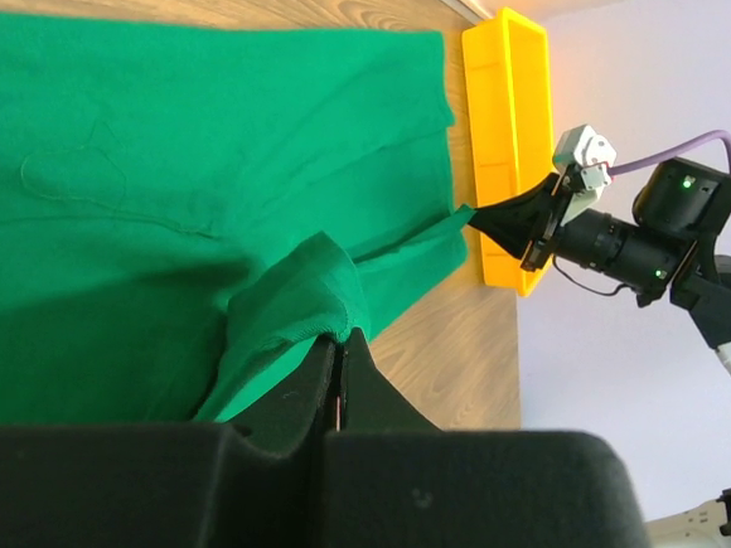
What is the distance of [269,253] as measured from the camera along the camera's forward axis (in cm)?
32.8

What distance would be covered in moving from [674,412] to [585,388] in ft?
0.47

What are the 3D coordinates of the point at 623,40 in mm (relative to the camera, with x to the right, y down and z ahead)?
(410, -370, 778)

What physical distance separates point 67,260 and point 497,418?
717 mm

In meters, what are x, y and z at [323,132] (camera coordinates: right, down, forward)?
(-0.032, -0.108, 0.377)

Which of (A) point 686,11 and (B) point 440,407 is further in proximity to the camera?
(A) point 686,11

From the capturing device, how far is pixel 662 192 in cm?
44.2

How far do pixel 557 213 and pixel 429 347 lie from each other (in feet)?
0.67

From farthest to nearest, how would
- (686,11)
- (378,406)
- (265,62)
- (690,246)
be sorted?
(686,11) > (690,246) > (265,62) > (378,406)

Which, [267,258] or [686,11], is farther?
[686,11]

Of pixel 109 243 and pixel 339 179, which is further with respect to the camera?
pixel 339 179

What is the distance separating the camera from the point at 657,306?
808 millimetres

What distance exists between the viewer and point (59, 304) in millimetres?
213

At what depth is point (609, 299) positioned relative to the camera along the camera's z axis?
33.36 inches

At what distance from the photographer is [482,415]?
732 mm

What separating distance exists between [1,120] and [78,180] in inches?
1.41

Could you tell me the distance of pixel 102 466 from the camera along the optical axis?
32mm

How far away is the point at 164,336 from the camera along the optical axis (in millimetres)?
258

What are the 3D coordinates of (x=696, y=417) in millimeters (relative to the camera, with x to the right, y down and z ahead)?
(552, 240, 816)

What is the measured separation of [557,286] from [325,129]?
63.9cm

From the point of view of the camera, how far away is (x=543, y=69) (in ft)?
2.57

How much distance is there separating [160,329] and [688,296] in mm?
441

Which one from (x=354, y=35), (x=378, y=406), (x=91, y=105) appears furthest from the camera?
(x=354, y=35)
